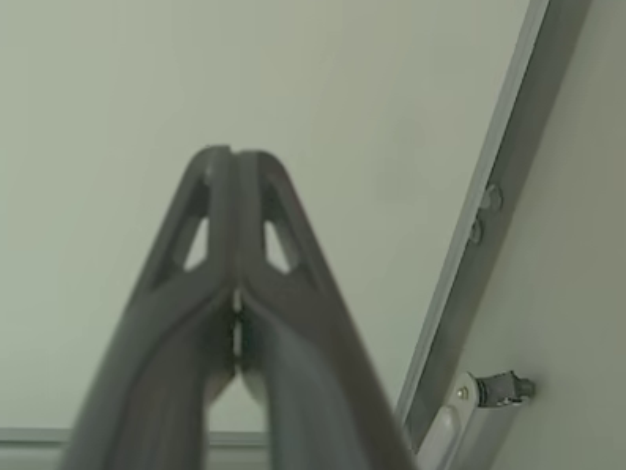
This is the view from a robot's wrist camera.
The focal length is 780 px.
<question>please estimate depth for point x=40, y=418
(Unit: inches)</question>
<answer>I'd estimate 41.6 inches.</answer>
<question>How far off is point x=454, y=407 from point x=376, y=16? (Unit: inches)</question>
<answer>Straight line: 18.9 inches.</answer>
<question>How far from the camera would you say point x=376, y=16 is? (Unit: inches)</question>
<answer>Point x=376, y=16 sits about 30.9 inches away.</answer>
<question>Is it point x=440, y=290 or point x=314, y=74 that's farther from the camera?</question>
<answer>It would be point x=440, y=290.</answer>
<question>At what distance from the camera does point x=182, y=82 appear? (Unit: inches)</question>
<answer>The camera is 31.2 inches from point x=182, y=82.</answer>
